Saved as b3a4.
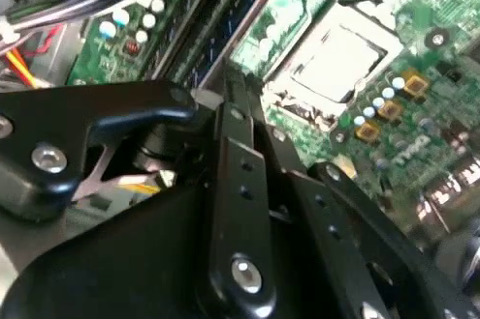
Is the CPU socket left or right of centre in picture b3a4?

right

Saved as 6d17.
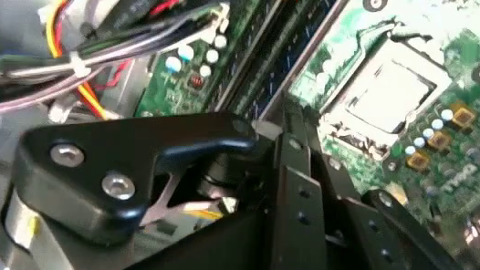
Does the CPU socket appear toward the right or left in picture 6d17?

right

